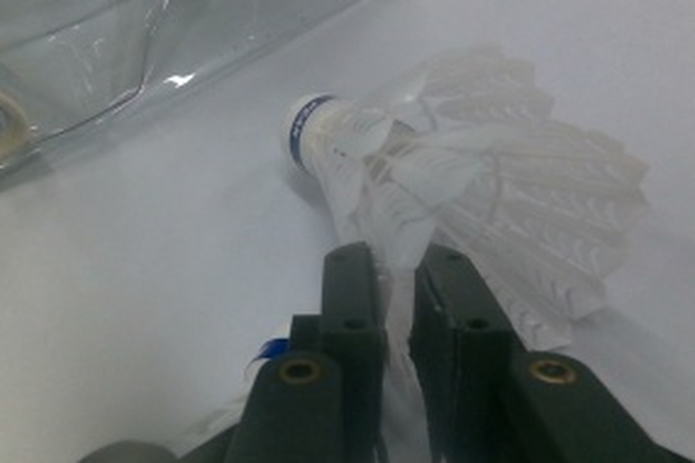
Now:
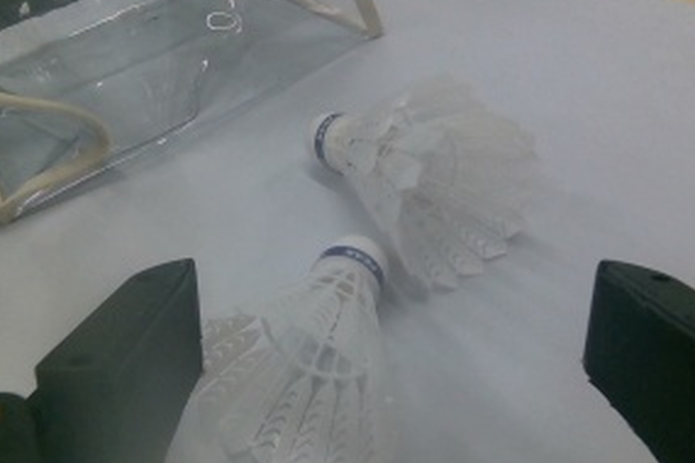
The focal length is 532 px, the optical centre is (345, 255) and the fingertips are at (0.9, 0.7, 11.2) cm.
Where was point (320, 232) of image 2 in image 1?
[291, 275]
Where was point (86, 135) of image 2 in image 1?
[2, 112]
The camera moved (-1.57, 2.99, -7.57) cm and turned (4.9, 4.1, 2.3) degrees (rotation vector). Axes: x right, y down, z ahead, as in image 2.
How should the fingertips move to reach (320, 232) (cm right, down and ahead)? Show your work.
Match in image 1: (291, 275)
Lens distortion: small
With the camera's turn undone = (291, 275) rotated by (-4.9, -4.1, -2.3) degrees = (253, 324)
Parallax in y = 324 - 232 = 92 px
Pixels from centre = 324 - 255 = 69 px
Depth = (focal length * move down - pixels from centre * move ahead) / parallax = (532 * 2.99 - 69 * (-7.57)) / 92 = (1590.68 - (-522.33)) / 92 = 2113.01 / 92 = 23.0 cm
Right of the camera = (x - centre x) * depth / focal length = (320 - 345) * 23.0 / 532 = -1.1 cm
Down from the camera = (y - centre y) * depth / focal length = (232 - 255) * 23.0 / 532 = -1.0 cm
From the fingertips = (right, down, depth) - fingertips = (-1.1, -1.0, 23.0) - (0.9, 0.7, 11.2) = (-2.0, -1.7, 11.8) cm
If I closed now, would that point be between the fingertips? no
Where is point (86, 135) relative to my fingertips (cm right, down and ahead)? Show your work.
Match in image 1: (2, 112)
Lens distortion: small
With the camera's turn undone = (2, 112) rotated by (-4.9, -4.1, -2.3) degrees = (-52, 169)
Parallax in x = -52 - 86 = -138 px
Pixels from centre = -52 - 345 = -397 px
Depth = (focal length * move right - pixels from centre * move ahead) / parallax = (532 * (-1.57) - (-397) * (-7.57)) / (-138) = (-835.24 - 3005.29) / (-138) = -3840.53 / (-138) = 27.8 cm
Right of the camera = (x - centre x) * depth / focal length = (86 - 345) * 27.8 / 532 = -13.5 cm
Down from the camera = (y - centre y) * depth / focal length = (135 - 255) * 27.8 / 532 = -6.3 cm
From the fingertips = (right, down, depth) - fingertips = (-13.5, -6.3, 27.8) - (0.9, 0.7, 11.2) = (-14.4, -7.0, 16.6) cm
If I closed now, would that point be between the fingertips? no
